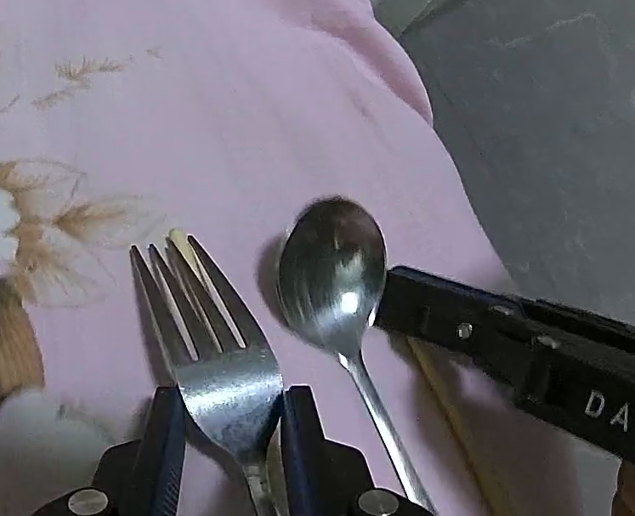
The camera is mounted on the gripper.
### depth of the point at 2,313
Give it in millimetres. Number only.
107

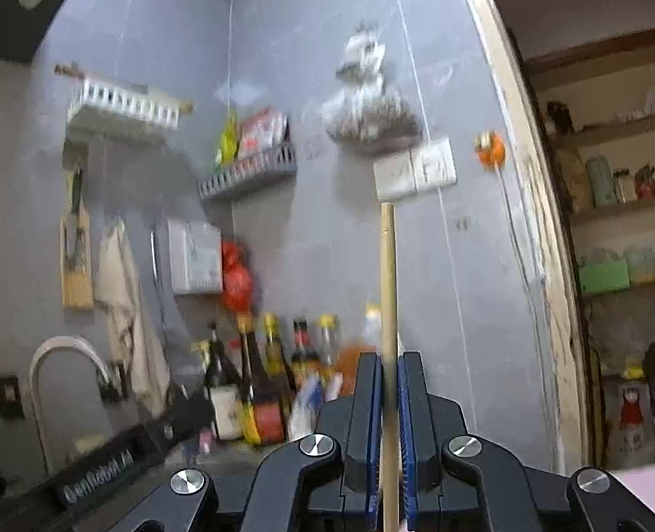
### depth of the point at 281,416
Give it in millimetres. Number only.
779

